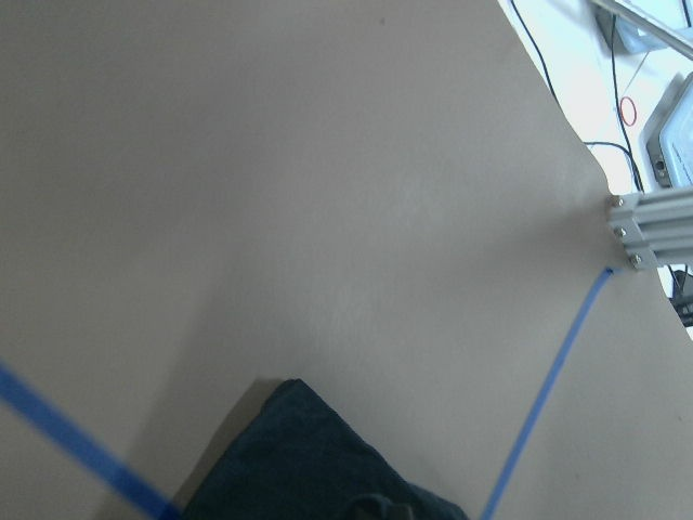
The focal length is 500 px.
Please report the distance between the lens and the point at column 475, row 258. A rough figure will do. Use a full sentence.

The depth of the point at column 475, row 258 is 0.36m.

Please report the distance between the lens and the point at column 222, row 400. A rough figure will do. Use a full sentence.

The depth of the point at column 222, row 400 is 0.25m.

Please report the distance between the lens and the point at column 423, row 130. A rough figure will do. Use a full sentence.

The depth of the point at column 423, row 130 is 0.34m.

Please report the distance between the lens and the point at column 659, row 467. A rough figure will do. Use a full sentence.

The depth of the point at column 659, row 467 is 0.47m.

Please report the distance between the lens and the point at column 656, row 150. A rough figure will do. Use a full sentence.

The depth of the point at column 656, row 150 is 0.70m.

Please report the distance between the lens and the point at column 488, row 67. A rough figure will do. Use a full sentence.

The depth of the point at column 488, row 67 is 0.38m.

